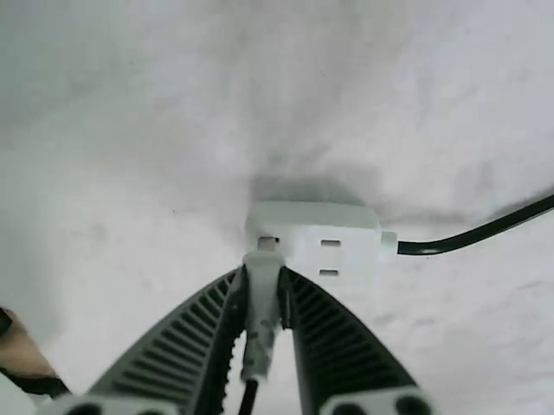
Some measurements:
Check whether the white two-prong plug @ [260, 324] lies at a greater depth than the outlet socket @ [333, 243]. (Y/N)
N.
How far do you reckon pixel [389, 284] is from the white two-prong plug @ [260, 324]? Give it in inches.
3.2
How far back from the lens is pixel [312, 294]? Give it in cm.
11.5
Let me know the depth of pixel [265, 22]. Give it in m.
0.136
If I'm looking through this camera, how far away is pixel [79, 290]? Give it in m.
0.183
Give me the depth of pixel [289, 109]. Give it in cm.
14.7
